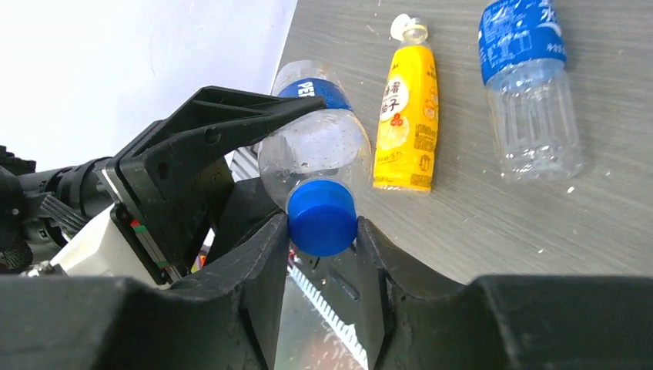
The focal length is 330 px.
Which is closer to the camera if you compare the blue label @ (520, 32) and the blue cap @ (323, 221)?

The closer one is the blue cap.

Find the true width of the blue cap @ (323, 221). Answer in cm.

About 2.9 cm, judging by the image.

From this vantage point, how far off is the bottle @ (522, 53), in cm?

Roughly 28.2 cm.

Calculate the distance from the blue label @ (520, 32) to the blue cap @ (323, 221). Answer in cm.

26.7 cm or so.

